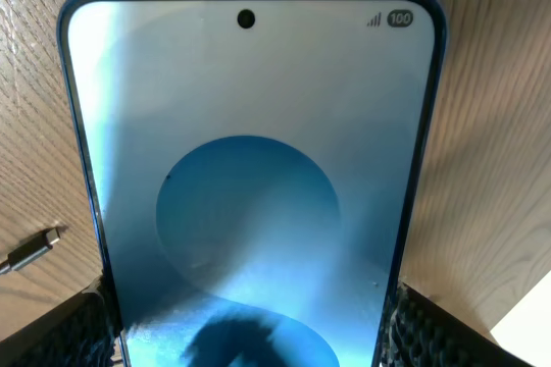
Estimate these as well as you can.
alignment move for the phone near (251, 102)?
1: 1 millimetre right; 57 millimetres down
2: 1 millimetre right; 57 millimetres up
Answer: 2
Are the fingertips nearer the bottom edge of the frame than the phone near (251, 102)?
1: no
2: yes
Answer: 2
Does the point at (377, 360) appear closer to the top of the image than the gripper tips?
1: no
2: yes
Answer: 1
